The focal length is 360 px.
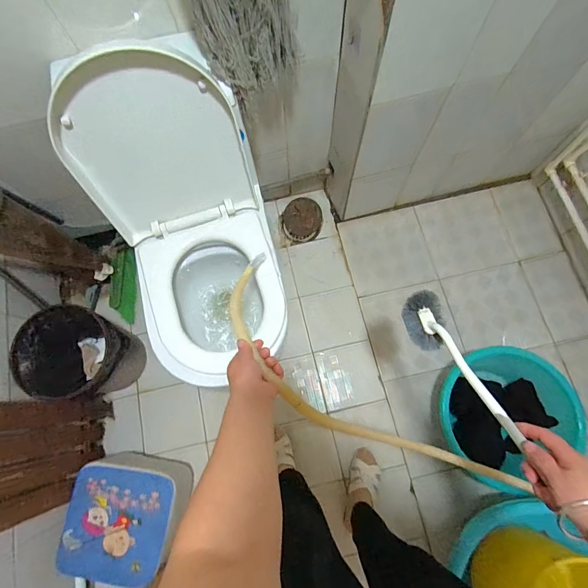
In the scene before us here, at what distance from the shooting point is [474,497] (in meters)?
1.088

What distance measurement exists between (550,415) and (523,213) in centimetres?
77.5

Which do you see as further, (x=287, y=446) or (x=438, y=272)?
(x=438, y=272)

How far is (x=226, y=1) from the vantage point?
60.2 cm

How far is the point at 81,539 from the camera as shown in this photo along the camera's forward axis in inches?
34.73

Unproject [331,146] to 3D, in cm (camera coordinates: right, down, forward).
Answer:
(12.5, -48.7, 117.8)

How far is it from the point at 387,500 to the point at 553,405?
590 mm

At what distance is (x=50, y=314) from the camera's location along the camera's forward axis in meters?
1.043

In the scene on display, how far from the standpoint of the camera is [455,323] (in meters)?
1.283

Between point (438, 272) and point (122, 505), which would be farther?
point (438, 272)

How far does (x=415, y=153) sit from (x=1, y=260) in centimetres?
129.9

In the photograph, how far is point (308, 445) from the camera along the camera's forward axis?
3.837 ft

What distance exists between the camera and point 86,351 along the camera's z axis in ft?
3.749

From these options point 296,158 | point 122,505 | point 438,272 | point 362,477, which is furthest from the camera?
point 438,272

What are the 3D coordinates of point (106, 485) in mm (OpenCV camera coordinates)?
(-484, 493, 919)

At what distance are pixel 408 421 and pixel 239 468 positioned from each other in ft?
3.202

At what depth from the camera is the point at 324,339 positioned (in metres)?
1.267

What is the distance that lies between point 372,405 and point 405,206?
760 millimetres

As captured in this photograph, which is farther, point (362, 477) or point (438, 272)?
point (438, 272)

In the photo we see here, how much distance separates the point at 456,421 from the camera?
115.8 cm

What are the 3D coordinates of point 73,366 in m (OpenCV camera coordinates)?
(-0.678, 0.223, 1.098)

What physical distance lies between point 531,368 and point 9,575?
58.66 inches

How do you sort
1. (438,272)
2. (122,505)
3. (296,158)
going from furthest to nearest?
(438,272)
(296,158)
(122,505)
